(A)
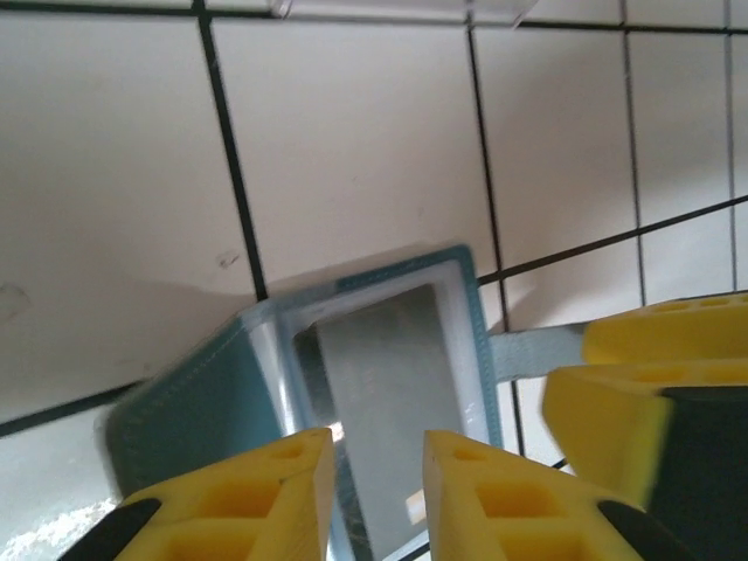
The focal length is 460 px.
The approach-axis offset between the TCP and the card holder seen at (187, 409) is 3.2 centimetres.
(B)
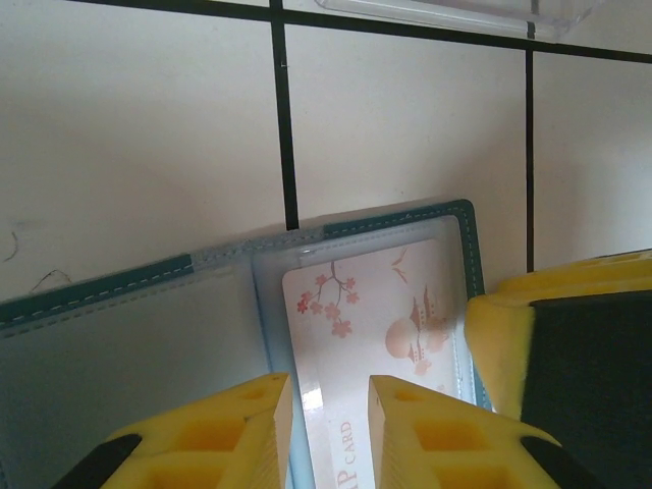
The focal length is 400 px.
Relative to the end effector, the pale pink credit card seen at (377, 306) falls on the right.
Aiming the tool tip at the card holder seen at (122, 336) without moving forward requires 5.4 centimetres to the left and 0.5 centimetres up.
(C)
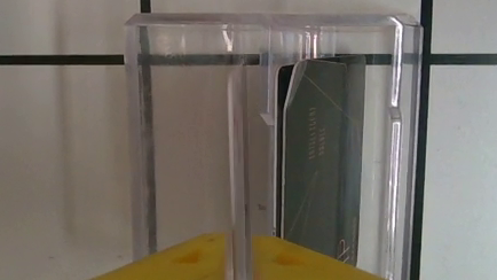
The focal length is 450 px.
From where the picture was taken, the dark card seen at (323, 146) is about 13.1 centimetres away.
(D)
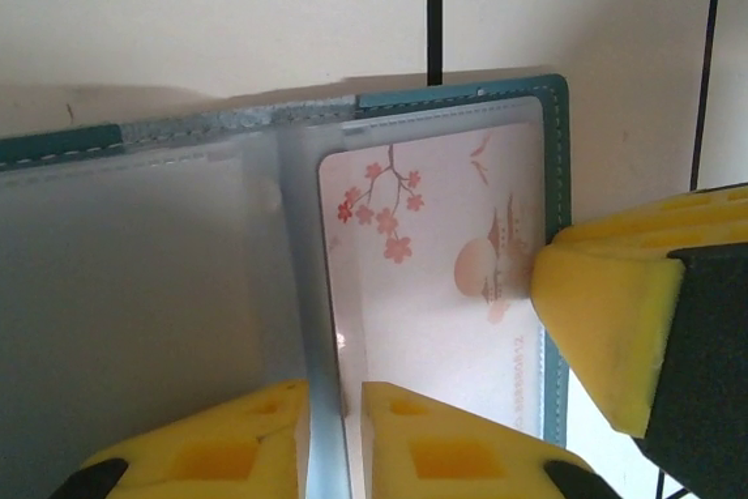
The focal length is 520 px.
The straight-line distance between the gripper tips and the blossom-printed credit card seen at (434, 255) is 4.0 centimetres.
